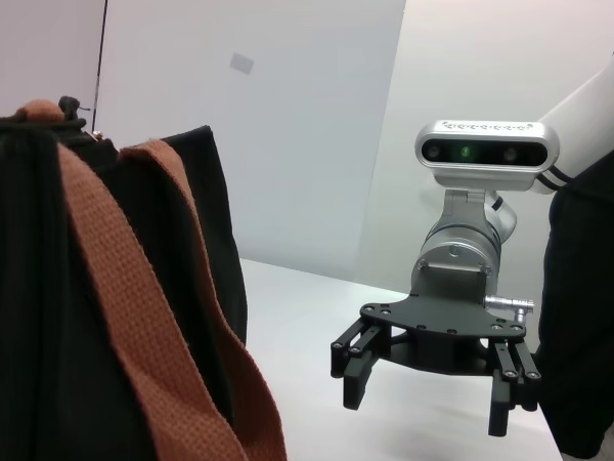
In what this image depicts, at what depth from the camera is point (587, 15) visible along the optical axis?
5.658ft

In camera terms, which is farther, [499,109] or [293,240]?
[499,109]

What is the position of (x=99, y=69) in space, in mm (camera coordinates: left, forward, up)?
(288, 873, 224)

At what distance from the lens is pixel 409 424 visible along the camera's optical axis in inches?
19.09

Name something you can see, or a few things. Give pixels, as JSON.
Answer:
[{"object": "bag", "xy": [46, 341]}]

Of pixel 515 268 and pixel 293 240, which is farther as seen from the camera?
pixel 515 268

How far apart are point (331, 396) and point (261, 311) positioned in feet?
0.645

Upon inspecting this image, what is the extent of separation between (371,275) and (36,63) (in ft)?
4.506

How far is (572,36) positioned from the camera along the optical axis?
1.738m

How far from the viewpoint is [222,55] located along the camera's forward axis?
0.851m

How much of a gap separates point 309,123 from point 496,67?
1104mm

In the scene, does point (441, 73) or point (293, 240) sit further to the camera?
point (441, 73)

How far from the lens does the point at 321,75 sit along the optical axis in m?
0.845

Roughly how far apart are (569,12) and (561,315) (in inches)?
37.10

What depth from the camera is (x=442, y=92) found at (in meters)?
1.809

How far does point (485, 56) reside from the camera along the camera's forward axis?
1.775 meters

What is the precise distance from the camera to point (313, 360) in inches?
22.71

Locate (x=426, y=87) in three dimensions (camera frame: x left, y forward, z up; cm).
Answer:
(-34.5, 181.4, 41.4)
